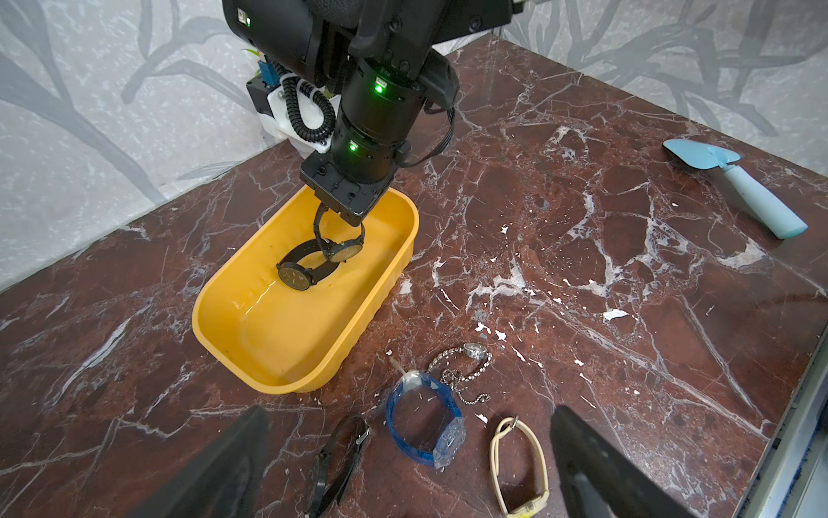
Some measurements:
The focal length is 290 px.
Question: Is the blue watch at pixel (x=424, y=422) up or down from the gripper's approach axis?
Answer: down

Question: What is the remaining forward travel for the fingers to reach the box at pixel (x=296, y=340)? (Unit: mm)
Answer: 195 millimeters

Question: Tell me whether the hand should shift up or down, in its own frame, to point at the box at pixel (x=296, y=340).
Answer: down

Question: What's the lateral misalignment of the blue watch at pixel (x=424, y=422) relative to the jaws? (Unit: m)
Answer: right by 0.012 meters

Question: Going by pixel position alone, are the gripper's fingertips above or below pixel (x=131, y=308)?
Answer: below

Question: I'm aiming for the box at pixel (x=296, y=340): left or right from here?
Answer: left

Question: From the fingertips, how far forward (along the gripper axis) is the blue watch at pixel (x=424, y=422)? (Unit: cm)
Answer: 12.6 centimeters

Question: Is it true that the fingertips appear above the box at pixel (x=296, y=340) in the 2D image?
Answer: no

